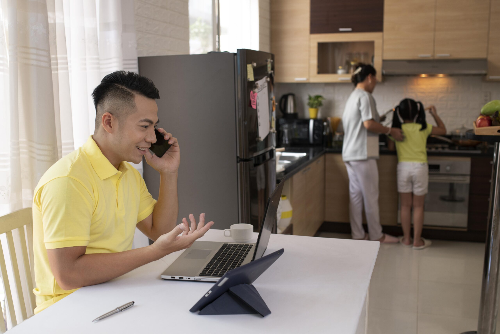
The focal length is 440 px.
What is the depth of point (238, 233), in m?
1.57
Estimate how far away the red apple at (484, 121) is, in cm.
203.9
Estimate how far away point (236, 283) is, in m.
1.05
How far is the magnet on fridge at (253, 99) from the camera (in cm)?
244.1
